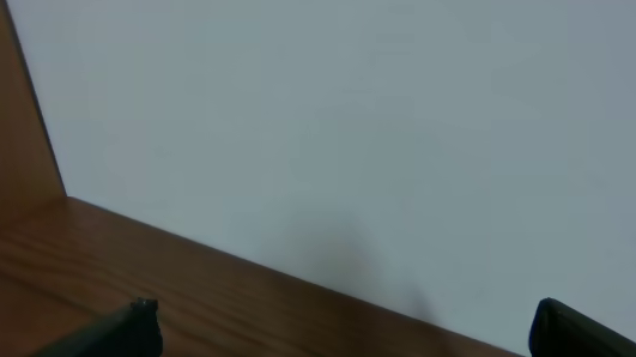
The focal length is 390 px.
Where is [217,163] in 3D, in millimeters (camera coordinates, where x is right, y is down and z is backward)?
(-61, -9, -241)

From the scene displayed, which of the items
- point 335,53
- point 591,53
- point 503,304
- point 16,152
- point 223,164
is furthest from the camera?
point 16,152

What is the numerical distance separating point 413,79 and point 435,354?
0.152m

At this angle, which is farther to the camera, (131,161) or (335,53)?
(131,161)

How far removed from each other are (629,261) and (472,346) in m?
0.095

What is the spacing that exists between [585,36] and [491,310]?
0.146 m

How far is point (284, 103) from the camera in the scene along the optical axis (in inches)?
7.99

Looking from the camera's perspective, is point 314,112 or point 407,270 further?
point 407,270

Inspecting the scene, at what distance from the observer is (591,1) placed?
0.437 feet

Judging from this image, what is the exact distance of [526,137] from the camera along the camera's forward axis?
16.3 centimetres

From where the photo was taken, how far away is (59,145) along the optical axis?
29.3 centimetres

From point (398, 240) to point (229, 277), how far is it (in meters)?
0.113

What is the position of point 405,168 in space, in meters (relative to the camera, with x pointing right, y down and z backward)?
(0.044, -0.005, -0.192)

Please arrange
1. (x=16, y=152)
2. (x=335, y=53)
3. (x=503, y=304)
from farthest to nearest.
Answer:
(x=16, y=152) → (x=503, y=304) → (x=335, y=53)

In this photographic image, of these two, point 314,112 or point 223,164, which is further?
point 223,164

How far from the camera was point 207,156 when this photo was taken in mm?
241

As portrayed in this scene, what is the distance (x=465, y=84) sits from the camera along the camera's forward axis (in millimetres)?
163

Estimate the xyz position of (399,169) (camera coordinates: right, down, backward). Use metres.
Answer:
(0.041, -0.004, -0.194)

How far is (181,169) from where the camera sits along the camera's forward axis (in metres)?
0.255

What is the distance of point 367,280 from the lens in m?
0.236

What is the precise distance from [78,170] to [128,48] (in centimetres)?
12.1

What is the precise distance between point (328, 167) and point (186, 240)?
0.132 meters

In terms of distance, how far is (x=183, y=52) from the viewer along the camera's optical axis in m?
0.214
